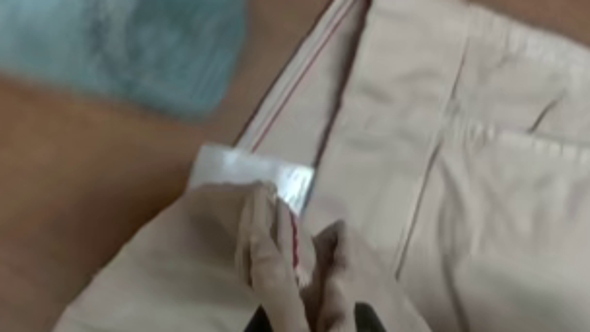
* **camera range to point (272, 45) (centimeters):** 24.1
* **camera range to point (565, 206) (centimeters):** 24.7
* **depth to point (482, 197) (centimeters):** 24.3
